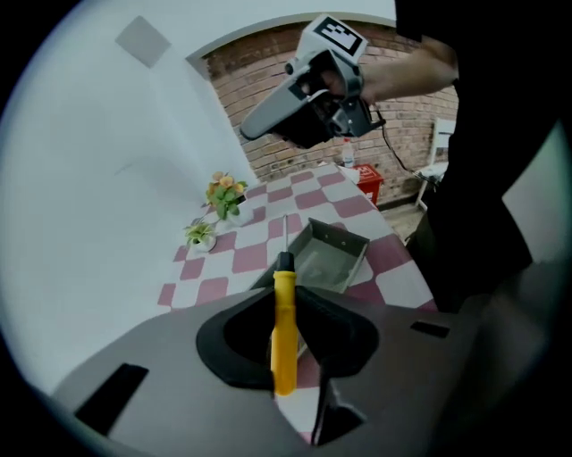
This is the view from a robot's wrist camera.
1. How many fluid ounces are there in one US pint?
16 fluid ounces
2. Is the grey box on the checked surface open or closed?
The grey box is open at the top.
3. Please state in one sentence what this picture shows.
A gripper holds a screwdriver near a grey box on a checked tabletop, while a person holds another device nearby.
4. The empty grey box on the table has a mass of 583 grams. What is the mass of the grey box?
583 grams
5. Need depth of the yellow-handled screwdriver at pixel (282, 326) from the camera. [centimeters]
9.0
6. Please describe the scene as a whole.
The view is through a wide-angle lens, with a gripper in the foreground holding a yellow and black screwdriver. Beyond it is a table with a pink and white checked surface, bearing an open grey box and potted plants. A person in dark clothing holds a handheld device bearing a black-and-white marker, and a brick wall is visible in the background.
